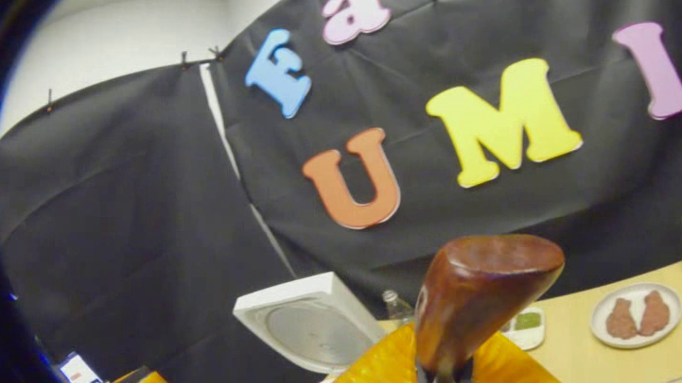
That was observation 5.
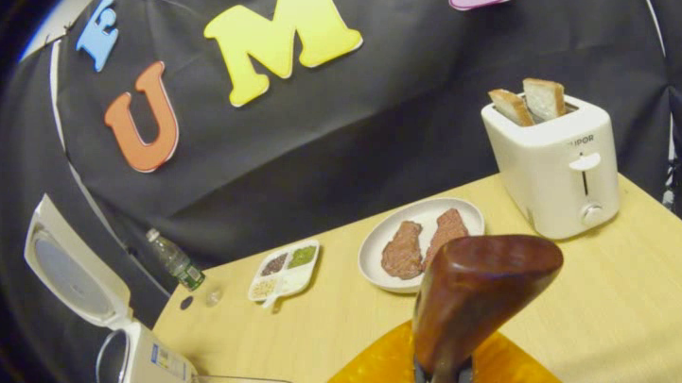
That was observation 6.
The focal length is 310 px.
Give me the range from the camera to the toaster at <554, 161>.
In this image, the depth of the toaster at <554, 161> is roughly 25.1 centimetres.
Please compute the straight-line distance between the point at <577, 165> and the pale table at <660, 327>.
The point at <577, 165> and the pale table at <660, 327> sit about 21.0 centimetres from each other.
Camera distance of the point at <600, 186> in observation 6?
The distance from the camera to the point at <600, 186> in observation 6 is 24.3 centimetres.
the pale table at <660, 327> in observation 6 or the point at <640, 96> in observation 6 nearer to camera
Of the pale table at <660, 327> in observation 6 and the point at <640, 96> in observation 6, the shallower in depth is the pale table at <660, 327> in observation 6.
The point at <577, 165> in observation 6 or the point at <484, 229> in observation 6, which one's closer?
Out of the point at <484, 229> in observation 6 and the point at <577, 165> in observation 6, closest to the camera is the point at <577, 165> in observation 6.
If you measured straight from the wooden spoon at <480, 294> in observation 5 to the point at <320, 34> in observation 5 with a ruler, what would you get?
In the real scene, the wooden spoon at <480, 294> in observation 5 and the point at <320, 34> in observation 5 are separated by 107.4 centimetres, point to point.
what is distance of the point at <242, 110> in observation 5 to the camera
Along the camera's viewing axis, the point at <242, 110> in observation 5 is 107.6 centimetres out.
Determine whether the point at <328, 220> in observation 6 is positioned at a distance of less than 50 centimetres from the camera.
No
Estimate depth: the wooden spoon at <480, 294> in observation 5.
Measured from the camera, the wooden spoon at <480, 294> in observation 5 is 5.9 centimetres away.
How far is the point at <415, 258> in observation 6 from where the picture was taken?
The camera depth at the point at <415, 258> in observation 6 is 42.1 centimetres.
